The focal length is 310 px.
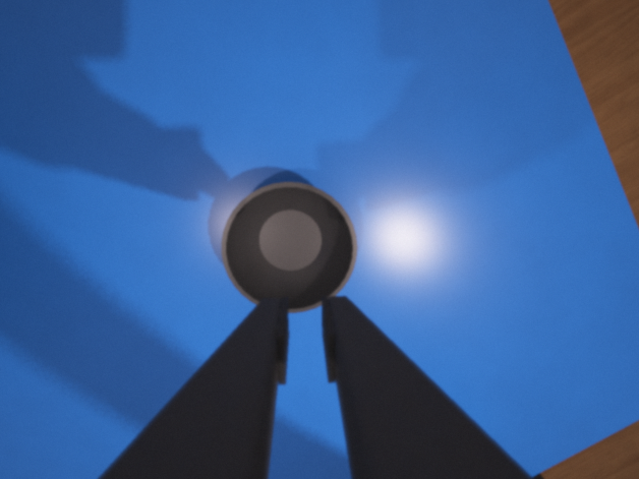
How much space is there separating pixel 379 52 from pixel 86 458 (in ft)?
1.342

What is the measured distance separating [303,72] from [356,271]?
0.482 feet

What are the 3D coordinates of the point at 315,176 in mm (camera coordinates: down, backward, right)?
(-46, -227, -3)

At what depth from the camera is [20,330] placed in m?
0.235

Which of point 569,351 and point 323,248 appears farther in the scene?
point 569,351

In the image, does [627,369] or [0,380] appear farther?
[627,369]

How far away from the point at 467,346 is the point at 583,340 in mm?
104

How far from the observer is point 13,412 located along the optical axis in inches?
9.87

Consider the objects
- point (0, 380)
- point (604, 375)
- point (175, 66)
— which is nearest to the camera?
point (175, 66)

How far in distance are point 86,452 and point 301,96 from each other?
35.1 centimetres

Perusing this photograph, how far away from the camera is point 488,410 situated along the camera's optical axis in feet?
0.945

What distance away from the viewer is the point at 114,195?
0.218 metres

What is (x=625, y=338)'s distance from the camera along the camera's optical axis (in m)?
0.281

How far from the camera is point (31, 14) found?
0.190m

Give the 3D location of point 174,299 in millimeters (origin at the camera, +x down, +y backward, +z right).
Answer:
(47, -239, -115)

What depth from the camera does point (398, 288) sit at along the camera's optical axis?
0.253 m

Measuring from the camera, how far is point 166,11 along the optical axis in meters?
0.196

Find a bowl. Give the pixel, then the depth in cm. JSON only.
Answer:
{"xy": [289, 245], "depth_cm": 23.3}
